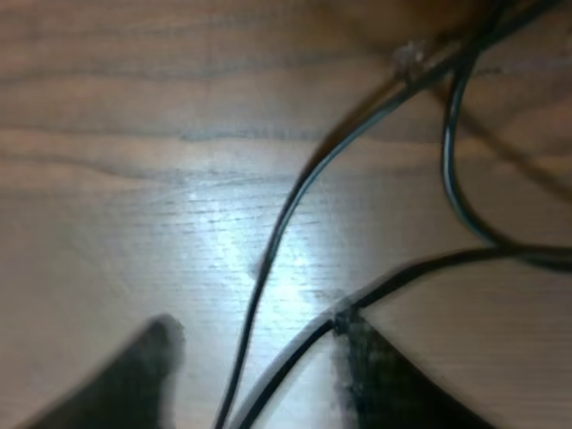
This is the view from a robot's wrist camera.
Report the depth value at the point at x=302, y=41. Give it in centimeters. 14.2 centimeters, roughly.
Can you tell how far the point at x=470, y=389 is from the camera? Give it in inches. The point at x=470, y=389 sits about 8.7 inches away.
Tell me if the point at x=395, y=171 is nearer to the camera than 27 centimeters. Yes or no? yes
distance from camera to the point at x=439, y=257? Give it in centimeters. The point at x=439, y=257 sits about 18.2 centimeters away.
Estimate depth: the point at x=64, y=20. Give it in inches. Its depth is about 5.6 inches.
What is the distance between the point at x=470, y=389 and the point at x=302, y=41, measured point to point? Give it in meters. The distance is about 0.201 meters.
